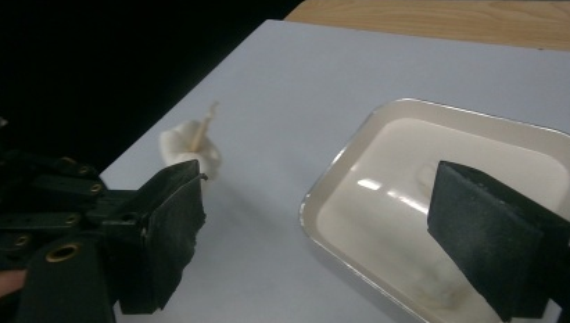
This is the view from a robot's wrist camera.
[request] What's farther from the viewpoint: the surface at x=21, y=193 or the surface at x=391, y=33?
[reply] The surface at x=391, y=33.
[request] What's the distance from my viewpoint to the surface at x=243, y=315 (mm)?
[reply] 230 mm.
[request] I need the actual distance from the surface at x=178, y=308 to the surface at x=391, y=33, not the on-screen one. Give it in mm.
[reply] 370 mm.
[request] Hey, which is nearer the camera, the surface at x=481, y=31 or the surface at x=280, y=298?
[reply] The surface at x=280, y=298.
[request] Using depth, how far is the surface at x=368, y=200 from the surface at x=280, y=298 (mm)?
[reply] 102 mm.
